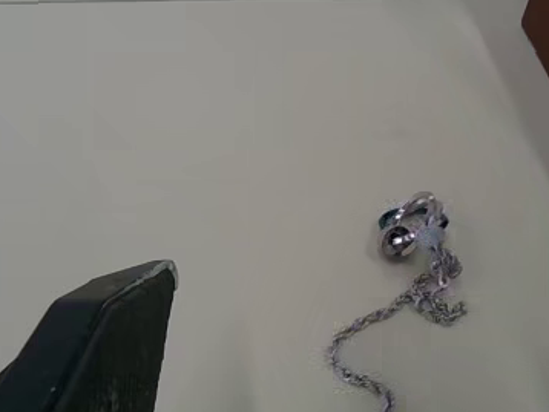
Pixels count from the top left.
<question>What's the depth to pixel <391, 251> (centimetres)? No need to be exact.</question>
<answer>17</answer>
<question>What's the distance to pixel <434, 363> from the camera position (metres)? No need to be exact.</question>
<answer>0.16</answer>
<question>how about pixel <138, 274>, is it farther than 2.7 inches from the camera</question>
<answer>Yes</answer>
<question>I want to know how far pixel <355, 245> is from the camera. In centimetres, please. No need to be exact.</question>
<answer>18</answer>
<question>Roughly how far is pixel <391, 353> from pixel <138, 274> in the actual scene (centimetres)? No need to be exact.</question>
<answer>9</answer>
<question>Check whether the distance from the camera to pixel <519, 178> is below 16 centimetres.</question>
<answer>No</answer>
